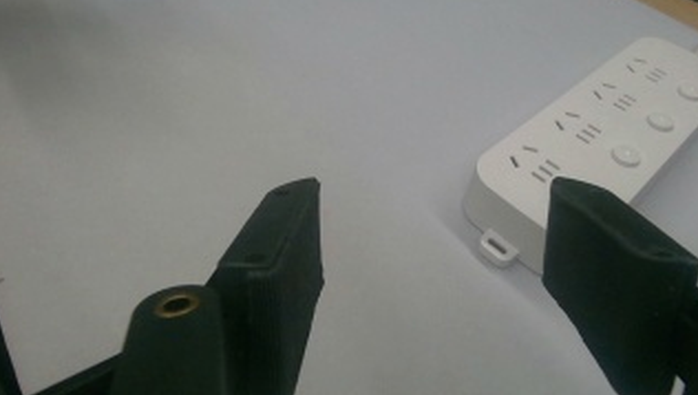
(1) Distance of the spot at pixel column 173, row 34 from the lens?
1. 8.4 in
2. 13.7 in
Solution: 2
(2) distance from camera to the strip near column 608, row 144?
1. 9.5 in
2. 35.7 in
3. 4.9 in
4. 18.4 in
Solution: 1
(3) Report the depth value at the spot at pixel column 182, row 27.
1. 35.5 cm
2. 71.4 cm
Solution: 1
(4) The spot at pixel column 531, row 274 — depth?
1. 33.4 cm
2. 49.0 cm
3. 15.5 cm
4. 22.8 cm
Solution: 4
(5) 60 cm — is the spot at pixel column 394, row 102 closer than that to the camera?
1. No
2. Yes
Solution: 2
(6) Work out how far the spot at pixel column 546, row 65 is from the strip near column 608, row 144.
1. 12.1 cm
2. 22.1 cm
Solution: 1
